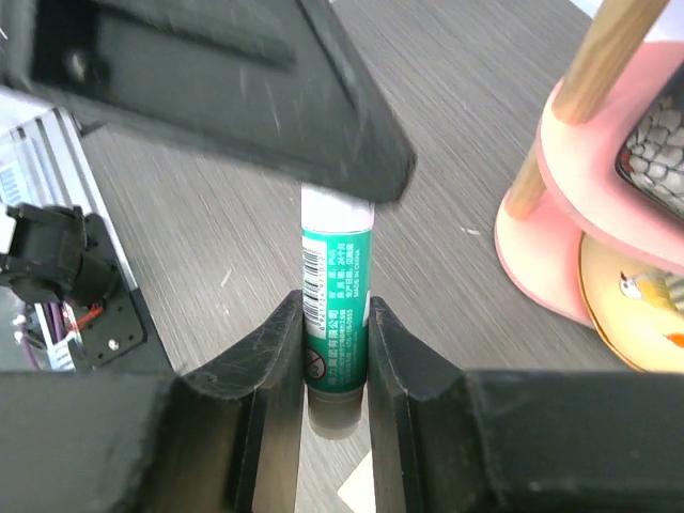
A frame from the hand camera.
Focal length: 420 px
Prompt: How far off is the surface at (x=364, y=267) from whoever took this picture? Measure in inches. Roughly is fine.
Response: It's roughly 4 in from the lens.

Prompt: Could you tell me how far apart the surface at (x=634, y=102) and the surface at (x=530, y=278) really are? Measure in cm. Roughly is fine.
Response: It's about 19 cm.

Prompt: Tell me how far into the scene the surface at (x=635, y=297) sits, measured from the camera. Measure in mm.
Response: 397 mm.

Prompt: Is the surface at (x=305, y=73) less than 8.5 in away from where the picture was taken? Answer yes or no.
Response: Yes.

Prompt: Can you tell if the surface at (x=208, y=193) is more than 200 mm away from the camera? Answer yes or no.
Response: Yes.

